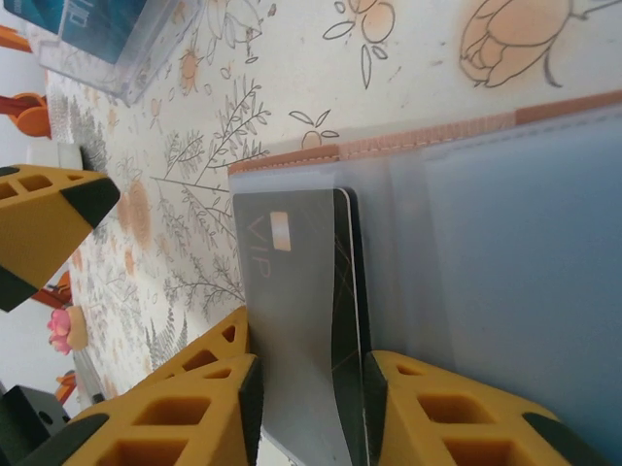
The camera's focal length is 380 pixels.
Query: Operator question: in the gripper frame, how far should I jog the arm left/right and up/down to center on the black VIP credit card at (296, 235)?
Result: 5 millimeters to the left / 27 millimeters up
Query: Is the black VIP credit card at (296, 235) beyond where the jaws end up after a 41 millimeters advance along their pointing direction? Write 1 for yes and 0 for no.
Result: 0
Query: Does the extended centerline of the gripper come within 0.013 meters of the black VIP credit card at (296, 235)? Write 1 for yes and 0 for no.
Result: 0
